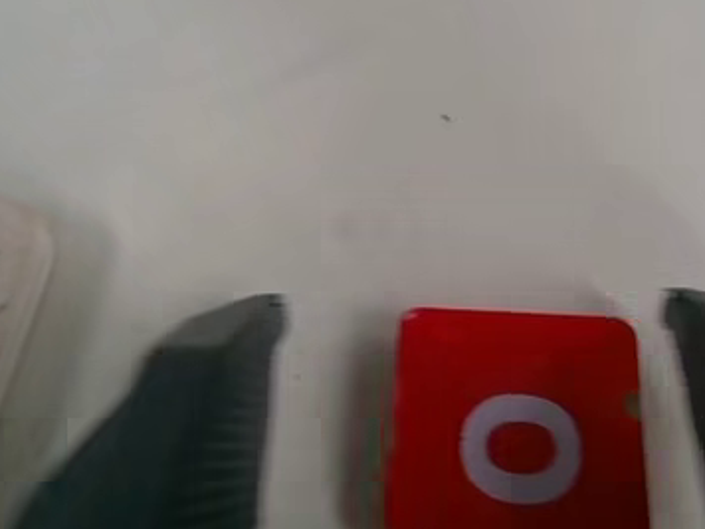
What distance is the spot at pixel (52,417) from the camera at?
approximately 11.9 cm
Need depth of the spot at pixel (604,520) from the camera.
approximately 9.2 cm
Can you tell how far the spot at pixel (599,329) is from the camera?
approximately 10.3 cm
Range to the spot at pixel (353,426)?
approximately 11.3 cm
